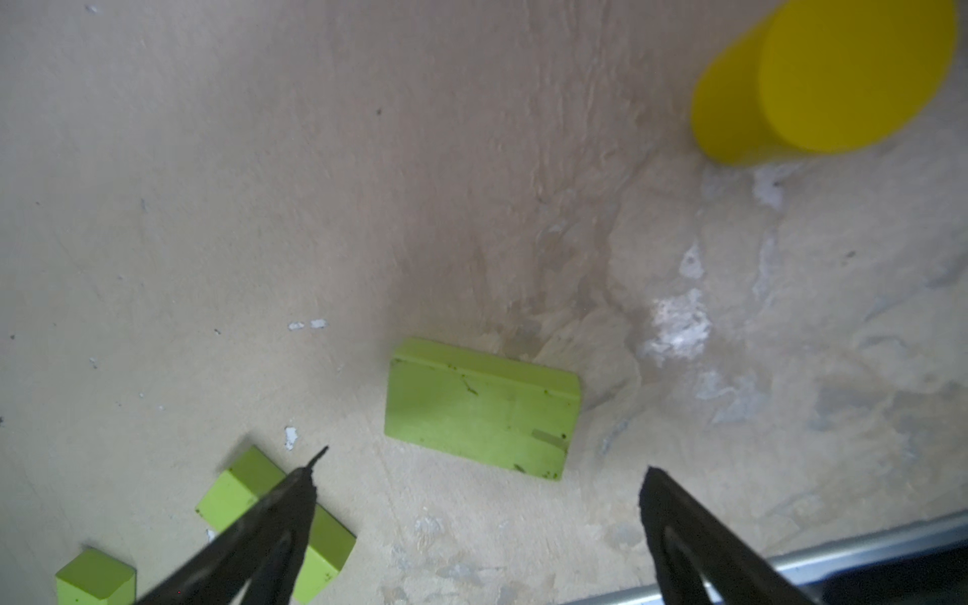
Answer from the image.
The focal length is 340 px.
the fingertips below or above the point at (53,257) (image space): below
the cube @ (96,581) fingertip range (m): 0.228
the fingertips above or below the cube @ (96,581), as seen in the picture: above
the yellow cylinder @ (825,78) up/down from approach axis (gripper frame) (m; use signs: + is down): -0.093
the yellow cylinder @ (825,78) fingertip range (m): 0.112
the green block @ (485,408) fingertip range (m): 0.022
